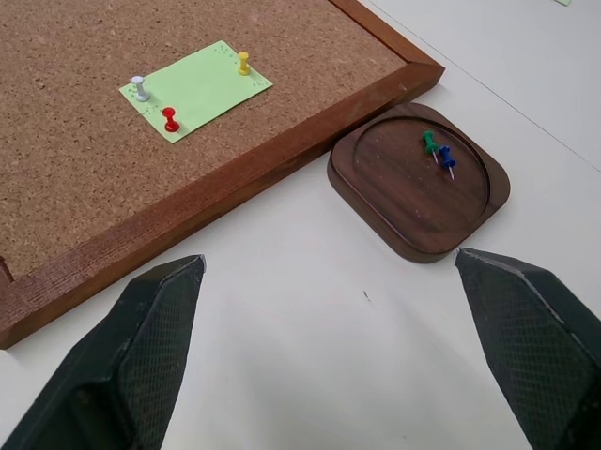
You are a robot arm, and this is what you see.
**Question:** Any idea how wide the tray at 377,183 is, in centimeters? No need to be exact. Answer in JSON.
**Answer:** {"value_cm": 9}

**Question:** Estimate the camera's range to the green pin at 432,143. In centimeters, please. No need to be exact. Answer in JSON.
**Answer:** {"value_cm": 22}

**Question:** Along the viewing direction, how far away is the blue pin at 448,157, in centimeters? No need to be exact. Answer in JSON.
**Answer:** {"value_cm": 22}

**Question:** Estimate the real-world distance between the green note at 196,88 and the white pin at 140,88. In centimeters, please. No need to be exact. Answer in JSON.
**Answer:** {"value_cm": 3}

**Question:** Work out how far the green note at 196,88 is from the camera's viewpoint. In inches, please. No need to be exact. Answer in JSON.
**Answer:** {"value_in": 9}

